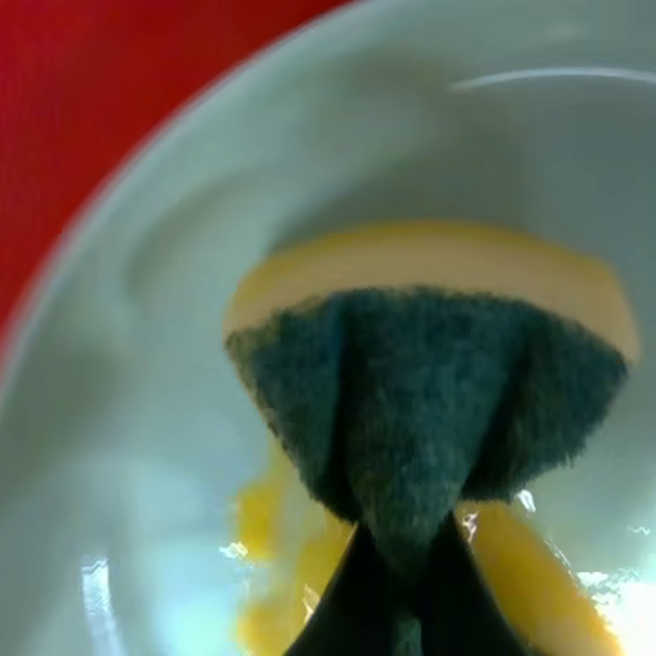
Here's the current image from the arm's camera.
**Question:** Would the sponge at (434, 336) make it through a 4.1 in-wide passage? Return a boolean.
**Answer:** true

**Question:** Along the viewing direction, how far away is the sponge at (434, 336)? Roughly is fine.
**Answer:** 0.09 m.

